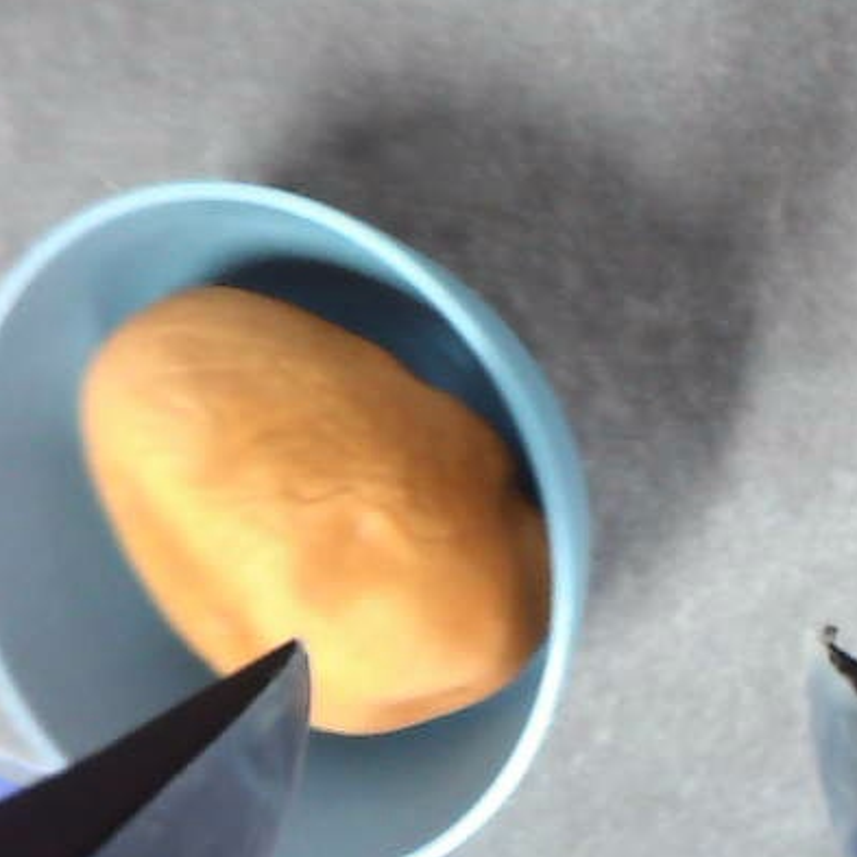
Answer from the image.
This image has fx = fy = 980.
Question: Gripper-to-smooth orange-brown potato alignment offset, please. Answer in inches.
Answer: left: 1.7, up: 0.5

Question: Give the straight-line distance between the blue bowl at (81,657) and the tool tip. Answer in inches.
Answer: 4.5

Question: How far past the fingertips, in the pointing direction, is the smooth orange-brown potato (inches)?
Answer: 1.2

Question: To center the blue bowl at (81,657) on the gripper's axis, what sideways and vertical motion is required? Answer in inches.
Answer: left: 3.8, down: 1.3

